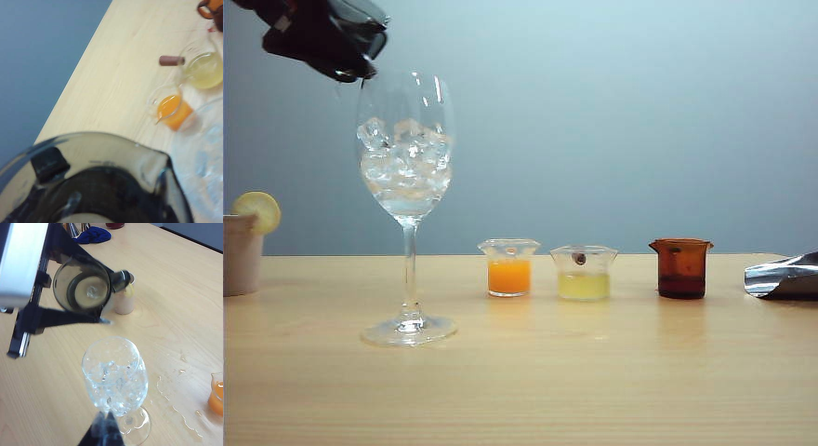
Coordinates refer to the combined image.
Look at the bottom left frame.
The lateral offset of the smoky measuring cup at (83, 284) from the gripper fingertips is 4.0 cm to the left.
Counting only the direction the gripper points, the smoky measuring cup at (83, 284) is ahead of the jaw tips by 15.6 cm.
